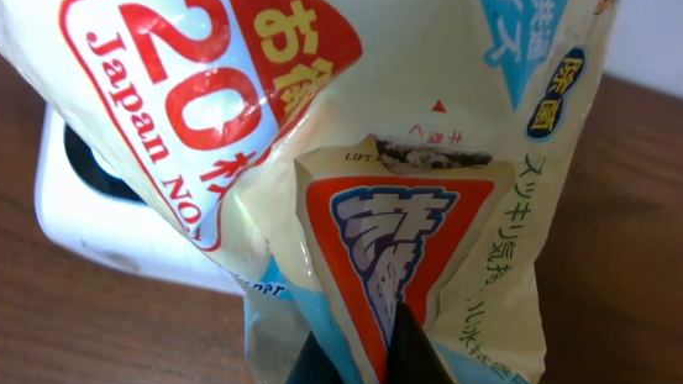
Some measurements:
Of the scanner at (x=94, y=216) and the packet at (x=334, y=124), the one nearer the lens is the packet.
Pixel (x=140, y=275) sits 0.163 m from the camera.
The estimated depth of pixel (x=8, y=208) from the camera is 0.163 m.
